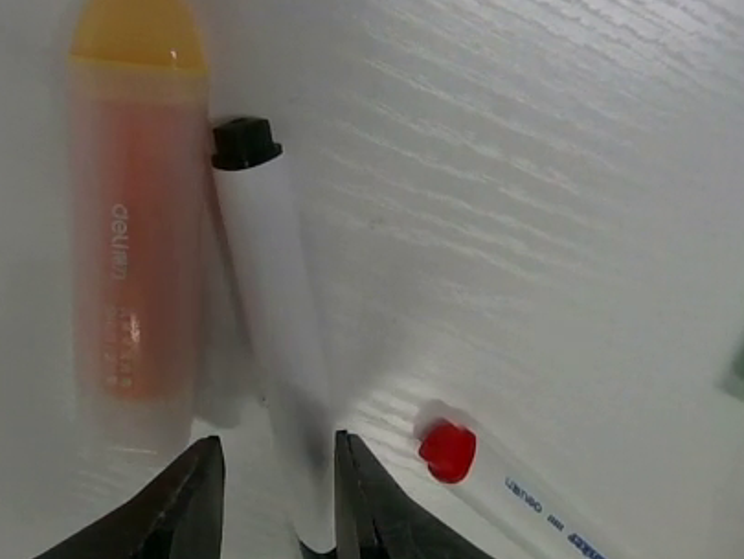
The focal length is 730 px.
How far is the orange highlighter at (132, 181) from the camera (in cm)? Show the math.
Actual size ≈ 2.4 cm
Edge pixels: (73, 183), (207, 180)
Size in pixels = √((207 − 73)² + (183 − 180)²) = 134 px
Distance from the camera = focal length × actual size / size in pixels = 730 × 2.4 / 134 = 13.1 cm
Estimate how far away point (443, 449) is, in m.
0.157
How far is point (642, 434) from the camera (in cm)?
16.2
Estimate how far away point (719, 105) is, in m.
0.130
